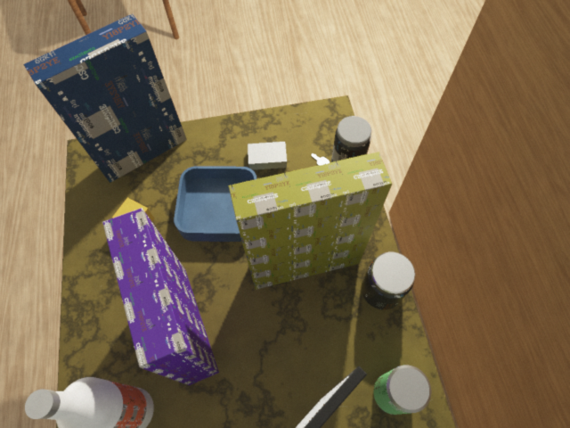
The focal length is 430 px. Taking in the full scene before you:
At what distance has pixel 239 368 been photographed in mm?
770

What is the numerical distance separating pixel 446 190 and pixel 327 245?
0.621m

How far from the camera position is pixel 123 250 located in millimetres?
576

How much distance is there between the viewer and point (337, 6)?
2.280 metres

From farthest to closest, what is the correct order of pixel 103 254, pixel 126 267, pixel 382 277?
pixel 103 254, pixel 382 277, pixel 126 267

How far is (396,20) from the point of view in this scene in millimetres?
2227

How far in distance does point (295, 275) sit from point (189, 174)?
12.32 inches

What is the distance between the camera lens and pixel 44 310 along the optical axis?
1601 millimetres

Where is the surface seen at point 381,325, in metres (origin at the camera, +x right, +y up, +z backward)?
(0.178, -0.205, -0.799)

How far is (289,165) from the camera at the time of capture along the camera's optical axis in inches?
37.51

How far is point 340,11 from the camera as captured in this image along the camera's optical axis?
2265 mm

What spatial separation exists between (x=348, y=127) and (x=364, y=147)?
0.050 meters

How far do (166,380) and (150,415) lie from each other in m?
0.060

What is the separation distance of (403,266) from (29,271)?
4.970ft

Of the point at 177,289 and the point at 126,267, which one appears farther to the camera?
the point at 177,289

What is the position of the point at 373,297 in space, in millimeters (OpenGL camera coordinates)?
(157, -147, -767)

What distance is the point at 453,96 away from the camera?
1.065m

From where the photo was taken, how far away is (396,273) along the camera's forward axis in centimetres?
72.9

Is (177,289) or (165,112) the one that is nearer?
(177,289)

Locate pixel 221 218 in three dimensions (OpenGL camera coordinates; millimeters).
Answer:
(-132, -10, -895)

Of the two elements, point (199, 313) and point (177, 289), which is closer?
point (177, 289)

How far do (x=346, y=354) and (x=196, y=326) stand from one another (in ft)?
0.899

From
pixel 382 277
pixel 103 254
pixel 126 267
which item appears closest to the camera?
pixel 126 267
